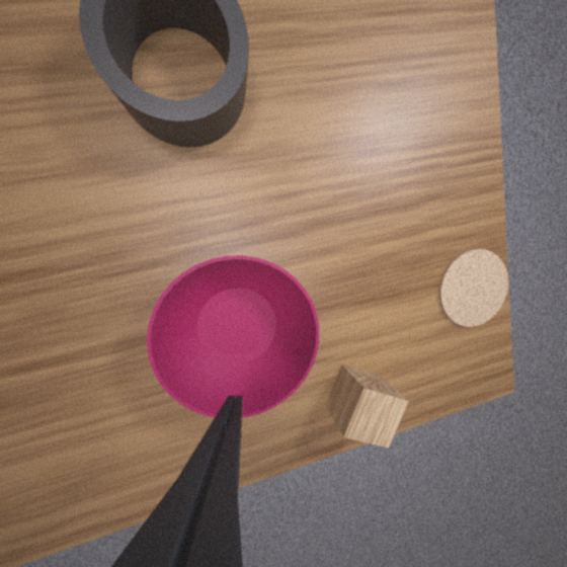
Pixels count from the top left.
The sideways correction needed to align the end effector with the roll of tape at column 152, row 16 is 3 inches to the left.
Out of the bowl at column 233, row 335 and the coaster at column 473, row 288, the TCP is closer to the bowl.
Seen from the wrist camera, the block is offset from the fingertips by 4 inches to the right.
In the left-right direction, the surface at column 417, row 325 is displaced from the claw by 7 inches to the right.
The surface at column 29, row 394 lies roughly 8 inches from the fingertips.
